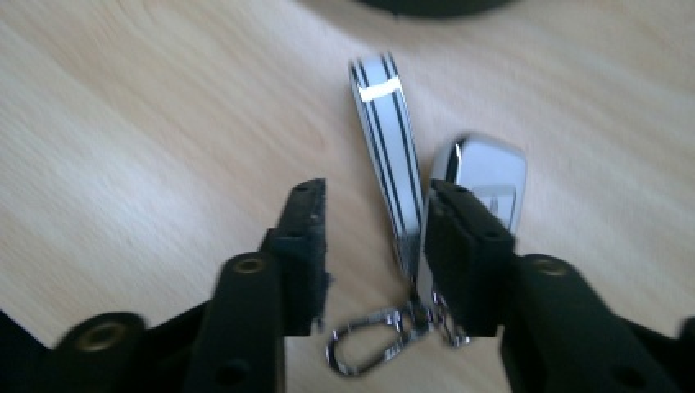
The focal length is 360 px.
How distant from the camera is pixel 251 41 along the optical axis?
0.157m

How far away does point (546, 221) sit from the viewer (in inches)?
6.04

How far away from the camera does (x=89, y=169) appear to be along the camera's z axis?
150 mm

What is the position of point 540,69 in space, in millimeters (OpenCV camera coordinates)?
(87, -58, 159)

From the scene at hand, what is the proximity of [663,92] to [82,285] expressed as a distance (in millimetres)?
266

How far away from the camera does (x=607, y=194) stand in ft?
0.509

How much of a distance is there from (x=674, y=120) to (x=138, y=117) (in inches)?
9.35

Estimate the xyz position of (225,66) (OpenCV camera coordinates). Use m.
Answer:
(-0.053, -0.058, 0.156)

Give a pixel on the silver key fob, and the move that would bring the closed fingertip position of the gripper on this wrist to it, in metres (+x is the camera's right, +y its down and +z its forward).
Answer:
(482, 176), offset (0.041, -0.016, 0.019)

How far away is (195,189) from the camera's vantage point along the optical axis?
151mm

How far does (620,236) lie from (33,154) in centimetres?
25.5

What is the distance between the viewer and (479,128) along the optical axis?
0.156 metres

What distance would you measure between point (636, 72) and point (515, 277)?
15.2 centimetres

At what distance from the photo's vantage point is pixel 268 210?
0.151m

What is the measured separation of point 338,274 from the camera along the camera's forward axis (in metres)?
0.149
